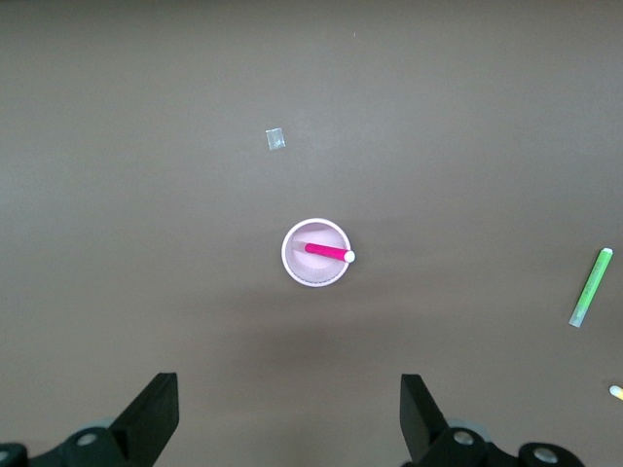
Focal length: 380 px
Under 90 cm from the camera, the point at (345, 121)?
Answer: yes
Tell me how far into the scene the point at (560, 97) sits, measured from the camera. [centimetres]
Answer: Somewhere near 55.8 cm.
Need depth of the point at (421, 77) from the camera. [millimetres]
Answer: I'd say 558 mm.
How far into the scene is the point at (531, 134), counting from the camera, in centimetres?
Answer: It's roughly 56.4 cm from the lens.
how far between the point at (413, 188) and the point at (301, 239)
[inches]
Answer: Somewhere around 7.4 in.
